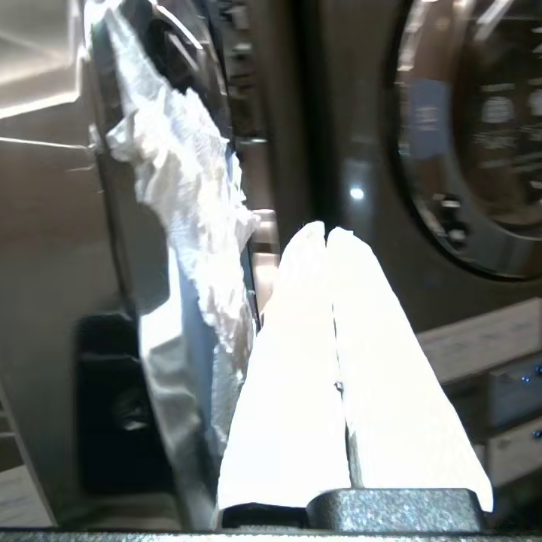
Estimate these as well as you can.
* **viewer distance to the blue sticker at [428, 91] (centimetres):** 61.0
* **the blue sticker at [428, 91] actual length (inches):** 3.7
